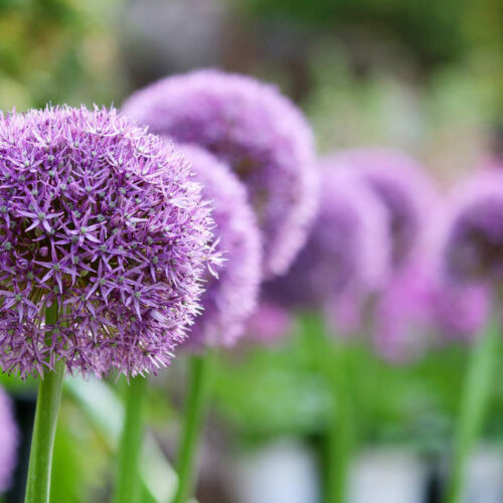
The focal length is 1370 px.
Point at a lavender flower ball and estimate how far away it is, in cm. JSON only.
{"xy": [243, 148], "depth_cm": 75.6}
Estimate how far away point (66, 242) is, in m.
0.566
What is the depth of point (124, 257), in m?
0.569
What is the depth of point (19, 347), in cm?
57.5
